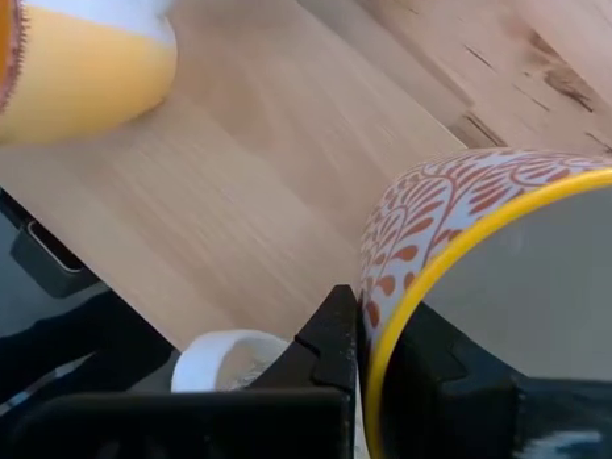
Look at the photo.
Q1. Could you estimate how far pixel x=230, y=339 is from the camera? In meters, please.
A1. 0.165 m

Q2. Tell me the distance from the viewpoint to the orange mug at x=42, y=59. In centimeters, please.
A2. 13.2 cm

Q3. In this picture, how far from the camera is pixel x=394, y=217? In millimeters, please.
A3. 109 mm

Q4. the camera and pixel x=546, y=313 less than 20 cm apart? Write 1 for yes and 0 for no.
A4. 1

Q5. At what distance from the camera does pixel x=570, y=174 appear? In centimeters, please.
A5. 6.9 cm

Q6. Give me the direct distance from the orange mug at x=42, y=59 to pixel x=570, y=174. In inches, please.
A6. 5.7 in

